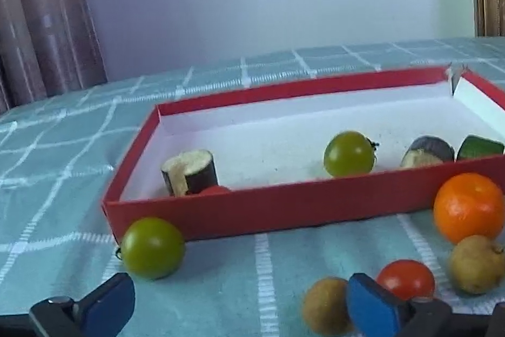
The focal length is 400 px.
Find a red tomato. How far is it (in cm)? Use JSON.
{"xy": [405, 278], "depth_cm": 16.5}
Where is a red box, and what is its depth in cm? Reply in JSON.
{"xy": [307, 209], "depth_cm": 23.2}
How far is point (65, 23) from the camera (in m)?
1.190
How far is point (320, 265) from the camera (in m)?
0.209
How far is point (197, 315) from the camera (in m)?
0.190
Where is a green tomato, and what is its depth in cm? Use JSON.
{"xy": [349, 154], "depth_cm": 26.0}
